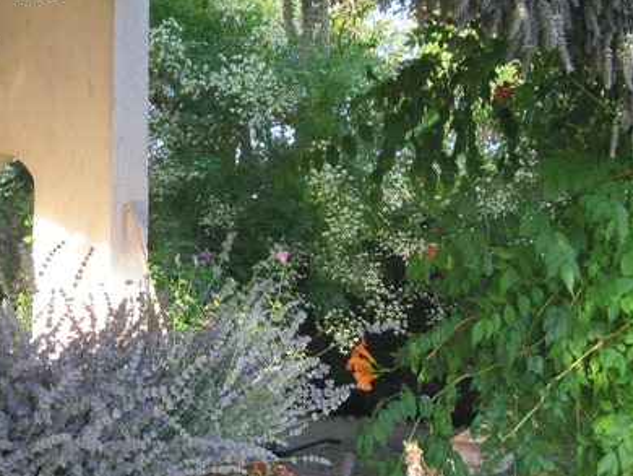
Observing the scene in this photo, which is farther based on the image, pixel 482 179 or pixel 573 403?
pixel 482 179

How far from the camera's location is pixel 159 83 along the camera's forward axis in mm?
7739

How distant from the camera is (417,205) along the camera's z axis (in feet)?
25.9

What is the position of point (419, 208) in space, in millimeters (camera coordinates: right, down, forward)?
(762, -218, 7889)

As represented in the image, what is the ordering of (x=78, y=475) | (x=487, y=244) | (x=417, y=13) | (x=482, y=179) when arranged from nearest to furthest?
(x=78, y=475)
(x=417, y=13)
(x=487, y=244)
(x=482, y=179)

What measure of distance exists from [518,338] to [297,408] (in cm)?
108

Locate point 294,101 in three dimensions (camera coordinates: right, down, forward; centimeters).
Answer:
(-16, -99, 764)

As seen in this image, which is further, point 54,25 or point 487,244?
point 54,25

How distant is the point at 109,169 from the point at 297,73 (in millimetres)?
3650

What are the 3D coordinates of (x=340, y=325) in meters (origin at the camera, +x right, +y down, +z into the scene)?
(0.18, 0.67, 8.09)

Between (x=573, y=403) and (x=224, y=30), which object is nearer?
(x=573, y=403)

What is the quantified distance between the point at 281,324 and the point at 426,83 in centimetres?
152

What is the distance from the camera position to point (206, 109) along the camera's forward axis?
25.1 feet

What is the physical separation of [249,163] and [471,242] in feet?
16.1

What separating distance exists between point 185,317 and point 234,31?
5.12 m

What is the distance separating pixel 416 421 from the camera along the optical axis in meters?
2.86

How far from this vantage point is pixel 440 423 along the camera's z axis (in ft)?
9.39

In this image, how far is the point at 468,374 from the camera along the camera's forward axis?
2.96 meters

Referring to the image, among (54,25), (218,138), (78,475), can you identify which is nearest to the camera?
(78,475)

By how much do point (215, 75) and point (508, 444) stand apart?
5.04m

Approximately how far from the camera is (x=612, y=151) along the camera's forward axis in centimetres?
259

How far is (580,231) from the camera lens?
286 cm

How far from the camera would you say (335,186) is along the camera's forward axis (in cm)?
789
